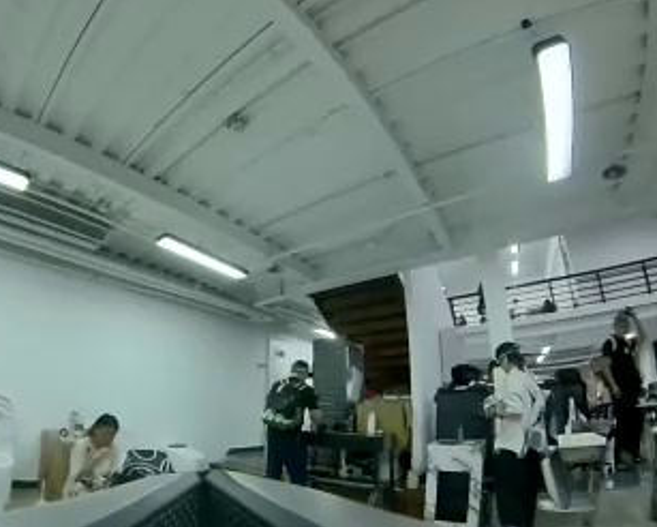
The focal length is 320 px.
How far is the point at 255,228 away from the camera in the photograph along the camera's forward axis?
3.262 m

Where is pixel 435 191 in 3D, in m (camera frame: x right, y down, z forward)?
(0.933, -0.617, 2.939)

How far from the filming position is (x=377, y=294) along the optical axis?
4.447 meters

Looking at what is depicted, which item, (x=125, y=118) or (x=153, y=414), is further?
(x=153, y=414)

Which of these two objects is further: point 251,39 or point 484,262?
point 484,262

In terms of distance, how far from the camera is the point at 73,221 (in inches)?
90.73

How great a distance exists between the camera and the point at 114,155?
6.637 ft

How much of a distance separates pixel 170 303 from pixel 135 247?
94.4cm

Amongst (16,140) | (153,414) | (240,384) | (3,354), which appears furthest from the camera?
(240,384)

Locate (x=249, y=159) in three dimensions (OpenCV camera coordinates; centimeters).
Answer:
(-55.2, -78.6, 236.0)

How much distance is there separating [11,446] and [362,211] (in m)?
3.846

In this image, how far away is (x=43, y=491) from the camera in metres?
1.569

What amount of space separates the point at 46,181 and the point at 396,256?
3538 mm

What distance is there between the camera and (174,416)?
3414 mm

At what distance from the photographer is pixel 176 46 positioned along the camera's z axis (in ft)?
4.748

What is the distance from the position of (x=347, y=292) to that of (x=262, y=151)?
2590 millimetres

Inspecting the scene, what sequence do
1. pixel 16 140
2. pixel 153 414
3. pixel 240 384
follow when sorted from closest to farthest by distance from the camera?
pixel 16 140 < pixel 153 414 < pixel 240 384

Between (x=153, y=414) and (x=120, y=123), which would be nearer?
(x=120, y=123)

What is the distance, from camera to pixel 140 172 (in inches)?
87.37

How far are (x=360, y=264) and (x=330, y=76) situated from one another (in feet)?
8.191

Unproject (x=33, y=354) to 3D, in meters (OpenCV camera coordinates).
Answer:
(-2.780, 0.826, 2.150)

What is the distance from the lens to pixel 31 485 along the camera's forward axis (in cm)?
171.1

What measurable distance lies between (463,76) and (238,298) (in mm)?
3878
